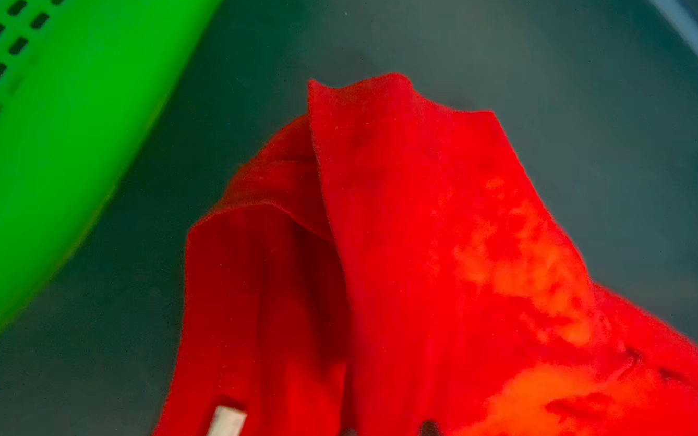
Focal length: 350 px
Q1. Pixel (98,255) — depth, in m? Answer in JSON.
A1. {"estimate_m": 0.136}

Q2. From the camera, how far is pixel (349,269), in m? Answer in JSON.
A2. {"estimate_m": 0.133}

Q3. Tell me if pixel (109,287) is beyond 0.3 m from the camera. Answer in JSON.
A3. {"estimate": false}

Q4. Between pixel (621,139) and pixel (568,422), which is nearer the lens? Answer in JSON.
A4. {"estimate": "pixel (568,422)"}

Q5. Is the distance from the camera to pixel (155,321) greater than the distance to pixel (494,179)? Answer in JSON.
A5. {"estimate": false}

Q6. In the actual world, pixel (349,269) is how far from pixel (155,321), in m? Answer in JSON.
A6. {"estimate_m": 0.075}

